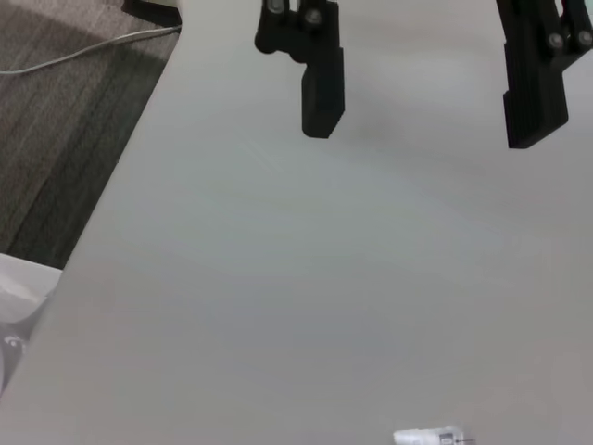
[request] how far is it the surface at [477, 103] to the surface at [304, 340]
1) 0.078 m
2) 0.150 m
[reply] 2)
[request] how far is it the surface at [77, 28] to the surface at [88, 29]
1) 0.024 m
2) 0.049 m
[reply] 1)
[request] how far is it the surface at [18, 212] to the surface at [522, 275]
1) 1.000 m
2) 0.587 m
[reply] 1)
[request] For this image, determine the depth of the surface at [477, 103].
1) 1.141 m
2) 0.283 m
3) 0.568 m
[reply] 2)
